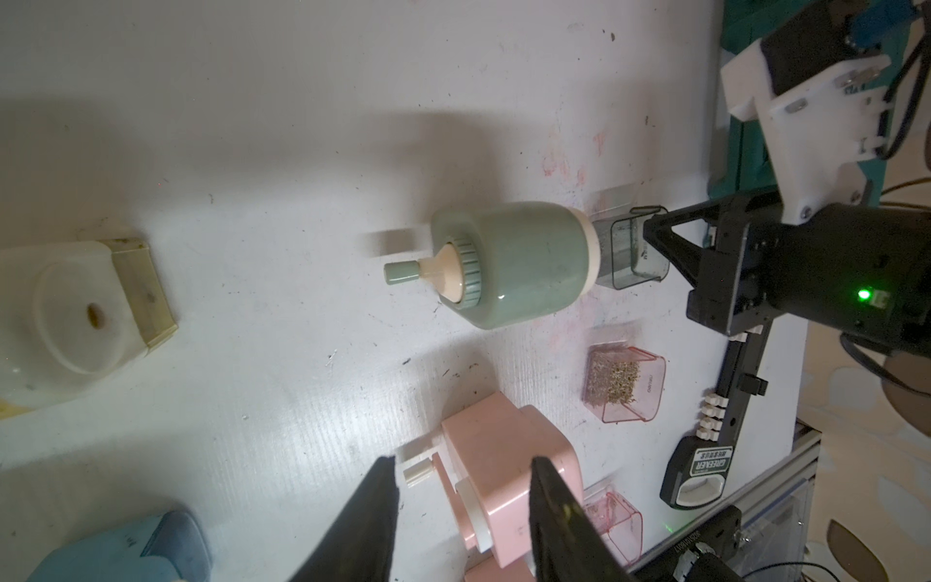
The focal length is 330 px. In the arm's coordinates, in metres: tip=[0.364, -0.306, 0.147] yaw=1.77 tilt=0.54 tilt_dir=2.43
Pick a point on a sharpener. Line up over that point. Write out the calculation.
Sharpener: at (524, 263)
Spot straight below the gripper: (379, 346)
Offset right in the picture ≈ 0.049 m
Offset up in the picture ≈ 0.054 m
Picture right, in the arm's axes = (cos(yaw), sin(yaw)) = (cos(1.77), sin(1.77)) = (-0.198, 0.980)
Picture up, in the arm's axes = (-sin(yaw), cos(yaw)) = (-0.980, -0.198)
Move = offset right × picture right + offset up × picture up = 0.049 × (-0.198, 0.980) + 0.054 × (-0.980, -0.198) = (-0.063, 0.037) m
Target = tip + move = (0.364, -0.306) + (-0.063, 0.037) = (0.301, -0.269) m
Distance to move = √((-0.063)² + 0.037²) = 0.073 m
Lined up before moving (within 0.02 m)? 0.073 ≥ 0.02, so no
